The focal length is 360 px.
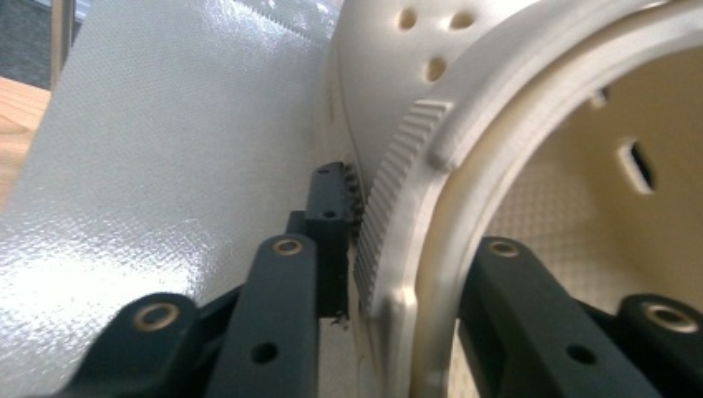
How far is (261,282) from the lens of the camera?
0.066 metres

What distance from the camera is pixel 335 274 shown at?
0.086 m

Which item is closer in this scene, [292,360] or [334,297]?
[292,360]

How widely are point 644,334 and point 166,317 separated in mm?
78

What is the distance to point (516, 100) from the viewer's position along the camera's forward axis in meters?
0.065

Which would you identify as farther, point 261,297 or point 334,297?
point 334,297

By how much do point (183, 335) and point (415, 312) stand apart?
40mm

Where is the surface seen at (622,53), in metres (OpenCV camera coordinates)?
(0.049, -0.026, 0.064)

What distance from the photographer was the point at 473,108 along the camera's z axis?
0.063 m

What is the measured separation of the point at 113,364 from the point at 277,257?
0.103 feet

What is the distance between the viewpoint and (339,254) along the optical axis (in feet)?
0.278

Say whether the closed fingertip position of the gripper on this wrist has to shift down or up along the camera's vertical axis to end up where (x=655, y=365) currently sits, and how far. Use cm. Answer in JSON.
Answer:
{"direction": "down", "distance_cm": 1.9}

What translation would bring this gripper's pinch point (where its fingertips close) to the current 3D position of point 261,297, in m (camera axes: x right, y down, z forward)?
(-0.025, 0.009, -0.052)

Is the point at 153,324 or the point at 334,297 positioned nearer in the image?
the point at 153,324

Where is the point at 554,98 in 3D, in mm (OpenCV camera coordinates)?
(36, -18, 64)

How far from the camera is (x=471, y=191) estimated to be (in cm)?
6.6

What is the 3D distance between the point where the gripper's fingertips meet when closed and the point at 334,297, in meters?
0.034

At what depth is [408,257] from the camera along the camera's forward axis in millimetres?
67

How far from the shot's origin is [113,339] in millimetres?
54

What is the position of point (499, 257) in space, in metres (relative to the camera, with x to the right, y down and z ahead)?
(0.030, 0.012, 0.073)

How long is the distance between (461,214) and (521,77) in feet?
0.086

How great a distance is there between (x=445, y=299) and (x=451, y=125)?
33mm

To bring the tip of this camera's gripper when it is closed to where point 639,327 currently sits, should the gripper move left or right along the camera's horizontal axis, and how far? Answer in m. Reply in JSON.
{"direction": "right", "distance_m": 0.038}

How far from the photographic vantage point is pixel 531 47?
6.2 cm
